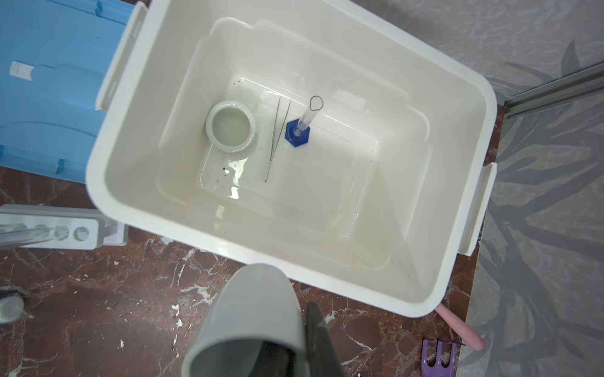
Input: camera to the spot at (189, 32) distance pls
Roughly is fine.
Output: 20 cm
Input: Is the spot at (197, 195) further back in the scene than the spot at (315, 349)? (Y/N)
Output: Y
Input: Which of these two is further from the camera: the spot at (252, 297), the spot at (220, 200)?
Output: the spot at (220, 200)
Input: Tell me the distance from the viewpoint to the spot at (498, 33). Roughly is fine.
Output: 33 cm
Input: What depth would a depth sensor at the camera report for the spot at (455, 312)? Roughly is fine.
Output: 41 cm
